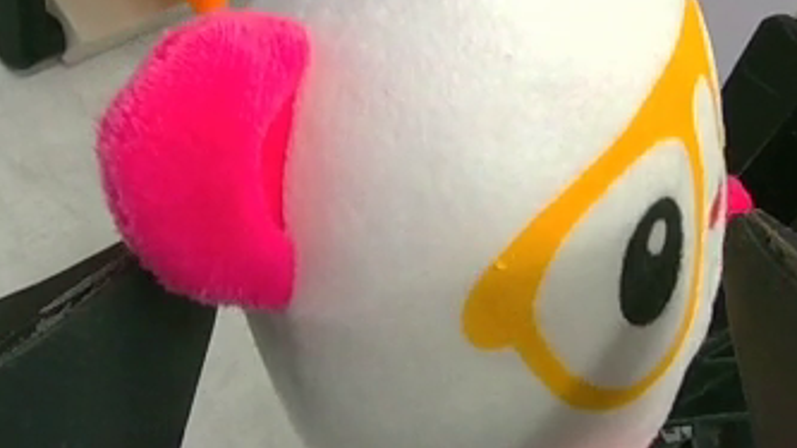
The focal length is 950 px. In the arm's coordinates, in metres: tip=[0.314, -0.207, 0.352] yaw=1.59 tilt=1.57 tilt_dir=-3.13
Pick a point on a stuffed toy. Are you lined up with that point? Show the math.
Stuffed toy: pixel (441, 161)
Where the gripper would land if it went straight down: (475, 226)
Gap right in the image ~ -0.023 m
Gap up in the image ~ -0.009 m (as if seen from straight overhead; perspective puts the point's pixel above the landing spot)
Image right, in the arm's axes = (cos(yaw), sin(yaw)) = (cos(1.59), sin(1.59)) = (-0.019, 1.000)
Image up, in the arm's axes = (-sin(yaw), cos(yaw)) = (-1.000, -0.019)
Move = gap right * image right + gap up * image up = -0.023 * (-0.019, 1.000) + (-0.009) * (-1.000, -0.019) = (0.009, -0.023) m
New position = tip + move = (0.314, -0.207) + (0.009, -0.023) = (0.323, -0.230) m
Distance to move = sqrt(0.009**2 + (-0.023)**2) = 0.025 m
Lined up (within 0.02 m)? 0.025 >= 0.02, so no
